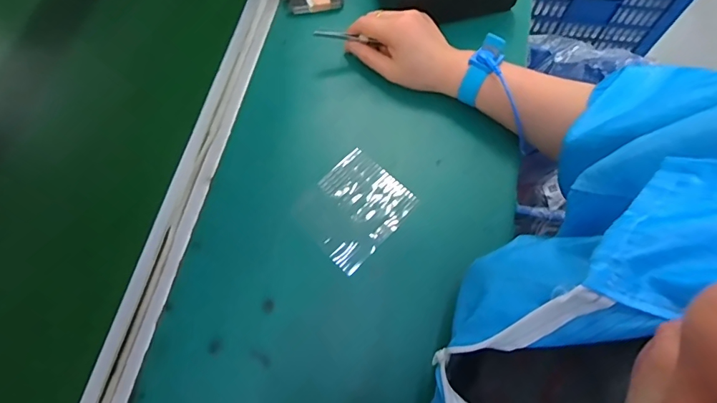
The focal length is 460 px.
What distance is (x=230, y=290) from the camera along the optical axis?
0.414 meters

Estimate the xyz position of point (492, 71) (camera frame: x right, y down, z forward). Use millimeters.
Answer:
(132, -127, 455)

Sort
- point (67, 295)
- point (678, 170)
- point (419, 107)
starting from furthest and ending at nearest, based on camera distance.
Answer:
point (67, 295) → point (419, 107) → point (678, 170)

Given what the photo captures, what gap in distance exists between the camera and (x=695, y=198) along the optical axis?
0.206 m

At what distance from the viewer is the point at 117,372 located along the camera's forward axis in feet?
1.240

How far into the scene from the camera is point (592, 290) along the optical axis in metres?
0.205

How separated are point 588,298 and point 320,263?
26.4 cm

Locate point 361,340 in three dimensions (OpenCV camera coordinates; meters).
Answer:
(0.003, 0.124, 0.411)

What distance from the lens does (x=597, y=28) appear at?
121.1 centimetres

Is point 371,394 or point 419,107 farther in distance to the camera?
point 419,107

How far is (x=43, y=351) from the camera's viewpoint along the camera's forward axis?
30.98 inches

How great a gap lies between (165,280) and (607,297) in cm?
35.8

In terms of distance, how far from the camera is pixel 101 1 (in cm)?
62.2

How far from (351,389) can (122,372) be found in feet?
0.628

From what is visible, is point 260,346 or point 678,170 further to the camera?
point 260,346

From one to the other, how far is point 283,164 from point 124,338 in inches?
8.46

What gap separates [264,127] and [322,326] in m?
0.219

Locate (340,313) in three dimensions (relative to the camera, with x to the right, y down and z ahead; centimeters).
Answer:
(-1.6, 10.2, 41.8)

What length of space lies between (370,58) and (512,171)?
0.636 feet

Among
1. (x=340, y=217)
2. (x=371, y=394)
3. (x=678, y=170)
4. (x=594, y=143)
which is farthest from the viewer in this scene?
(x=340, y=217)

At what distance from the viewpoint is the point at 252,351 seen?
40.0 cm

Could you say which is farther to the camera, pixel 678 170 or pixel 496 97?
pixel 496 97

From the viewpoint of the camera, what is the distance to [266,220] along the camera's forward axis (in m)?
0.445
